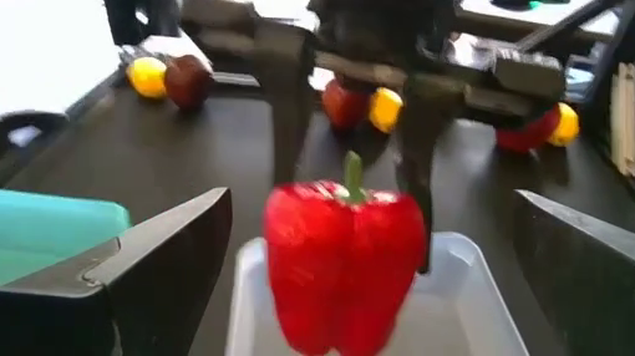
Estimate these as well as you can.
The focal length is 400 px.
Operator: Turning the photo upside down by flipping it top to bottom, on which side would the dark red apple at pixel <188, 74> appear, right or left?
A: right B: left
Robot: B
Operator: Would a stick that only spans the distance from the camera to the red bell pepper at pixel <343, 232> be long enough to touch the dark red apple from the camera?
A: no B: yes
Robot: A
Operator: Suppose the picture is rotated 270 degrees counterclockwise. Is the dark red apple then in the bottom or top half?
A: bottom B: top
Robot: B
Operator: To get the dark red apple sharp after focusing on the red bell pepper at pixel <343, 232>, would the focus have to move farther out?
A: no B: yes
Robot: B
